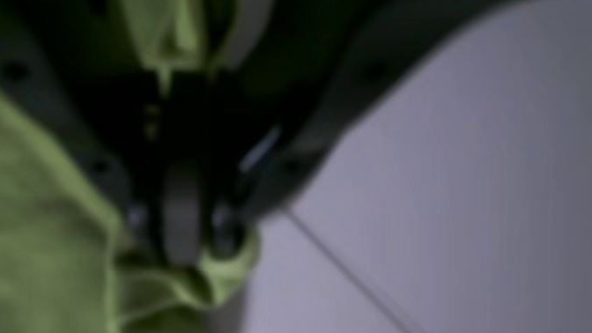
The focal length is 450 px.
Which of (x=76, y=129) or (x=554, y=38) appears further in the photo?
(x=554, y=38)

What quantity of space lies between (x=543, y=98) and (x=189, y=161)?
98 millimetres

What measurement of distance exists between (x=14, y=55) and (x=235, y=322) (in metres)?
0.102

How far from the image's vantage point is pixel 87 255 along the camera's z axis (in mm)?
134

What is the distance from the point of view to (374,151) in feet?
0.455

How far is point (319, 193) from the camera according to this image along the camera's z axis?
0.138 metres

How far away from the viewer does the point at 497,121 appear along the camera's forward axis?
139 mm

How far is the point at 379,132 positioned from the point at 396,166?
11 mm

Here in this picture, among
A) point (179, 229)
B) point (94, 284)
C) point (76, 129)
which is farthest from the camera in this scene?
point (94, 284)

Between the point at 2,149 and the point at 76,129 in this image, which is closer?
the point at 76,129

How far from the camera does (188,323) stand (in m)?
0.126

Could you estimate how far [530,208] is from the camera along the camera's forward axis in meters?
0.137

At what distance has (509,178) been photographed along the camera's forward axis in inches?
5.42

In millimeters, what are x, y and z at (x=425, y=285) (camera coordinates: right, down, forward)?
(34, 33, 135)

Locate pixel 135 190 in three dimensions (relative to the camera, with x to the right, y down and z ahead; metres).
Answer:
(-0.032, 0.005, 0.087)

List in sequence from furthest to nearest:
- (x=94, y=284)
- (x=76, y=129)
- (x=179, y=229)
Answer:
(x=94, y=284)
(x=179, y=229)
(x=76, y=129)

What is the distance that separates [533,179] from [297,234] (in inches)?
2.38

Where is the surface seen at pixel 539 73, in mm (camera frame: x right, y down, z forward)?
(61, -23, 140)

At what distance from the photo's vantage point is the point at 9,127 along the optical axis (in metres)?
0.138

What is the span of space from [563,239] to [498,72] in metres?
0.046

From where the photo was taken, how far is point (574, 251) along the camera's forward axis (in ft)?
0.445

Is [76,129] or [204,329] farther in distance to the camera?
[204,329]

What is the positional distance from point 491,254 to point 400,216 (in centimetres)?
2.3
